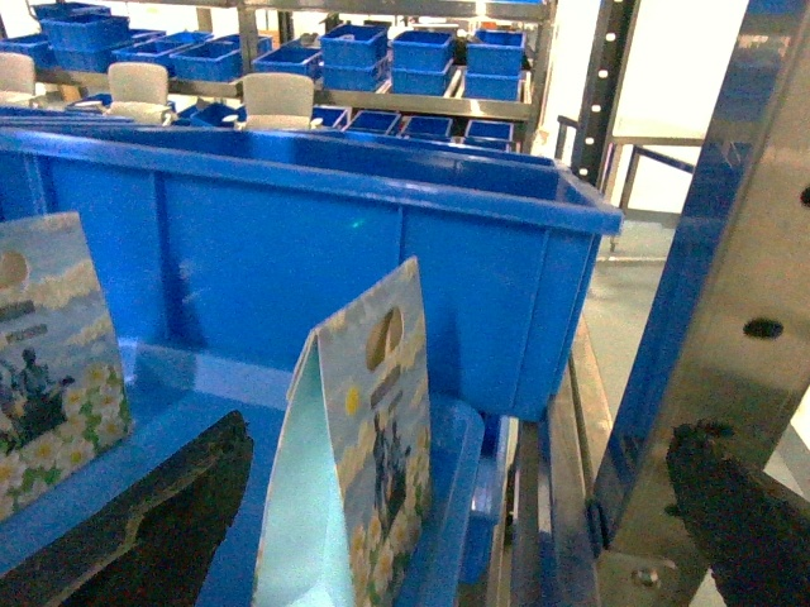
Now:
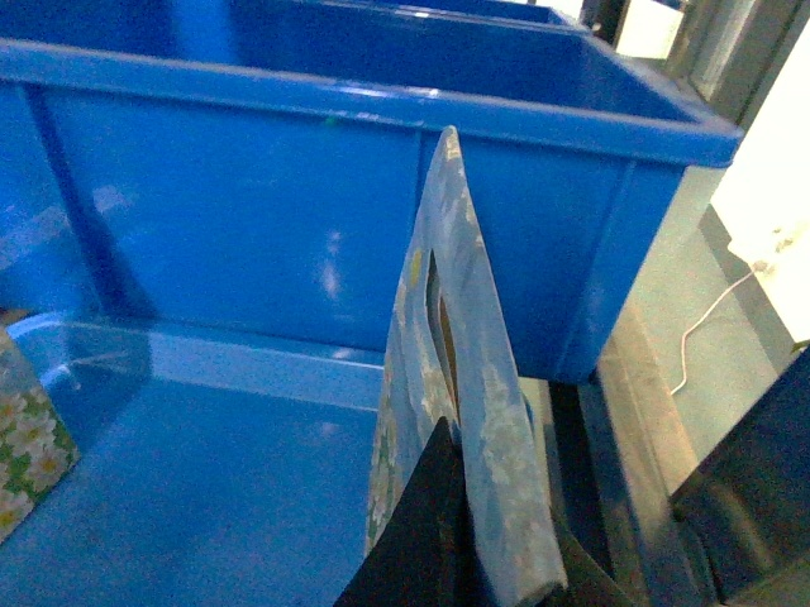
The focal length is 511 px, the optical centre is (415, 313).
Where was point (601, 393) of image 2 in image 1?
[546, 426]
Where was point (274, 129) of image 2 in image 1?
[307, 204]
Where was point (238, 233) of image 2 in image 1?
[274, 275]
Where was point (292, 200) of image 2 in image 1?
[314, 252]
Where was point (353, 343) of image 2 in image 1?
hidden
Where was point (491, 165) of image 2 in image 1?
[447, 230]
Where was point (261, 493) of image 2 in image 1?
[262, 468]
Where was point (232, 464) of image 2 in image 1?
hidden
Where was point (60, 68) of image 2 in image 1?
[182, 163]
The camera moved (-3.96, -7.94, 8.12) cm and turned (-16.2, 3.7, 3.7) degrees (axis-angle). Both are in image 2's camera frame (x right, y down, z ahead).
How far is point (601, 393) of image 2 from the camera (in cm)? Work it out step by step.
Same point in image 1: (546, 426)
Lens distortion: small
Corrected for the turn = (546, 426) rotated by (16.2, -3.7, -3.7) degrees = (511, 272)
Parallax in y = 272 - 393 = -121 px
Pixels from centre = 272 - 313 = -41 px
Depth = (focal length * move down - pixels from centre * move ahead) / parallax = (511 * (-7.94) - (-41) * 8.12) / (-121) = (-4057.34 - (-332.92)) / (-121) = -3724.42 / (-121) = 30.8 cm
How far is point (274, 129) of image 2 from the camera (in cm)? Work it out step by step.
Same point in image 1: (307, 204)
Lens distortion: small
Corrected for the turn = (307, 204) rotated by (16.2, -3.7, -3.7) degrees = (245, 45)
Parallax in y = 45 - 129 = -84 px
Pixels from centre = 45 - 313 = -268 px
Depth = (focal length * move down - pixels from centre * move ahead) / parallax = (511 * (-7.94) - (-268) * 8.12) / (-84) = (-4057.34 - (-2176.16)) / (-84) = -1881.18 / (-84) = 22.4 cm
